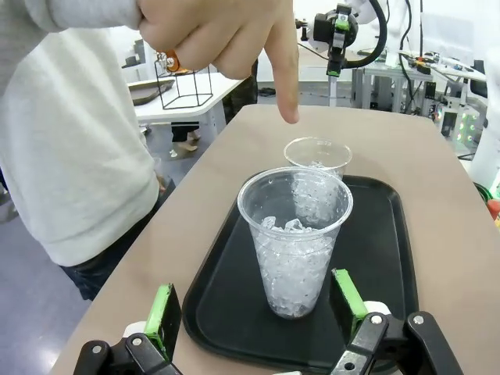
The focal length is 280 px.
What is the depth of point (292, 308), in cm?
27.1
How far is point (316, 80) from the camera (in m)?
3.902
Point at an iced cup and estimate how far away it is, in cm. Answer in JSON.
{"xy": [294, 237], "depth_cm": 19.7}
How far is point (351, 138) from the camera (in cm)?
62.4
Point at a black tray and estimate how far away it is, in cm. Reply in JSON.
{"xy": [228, 316], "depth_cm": 29.9}
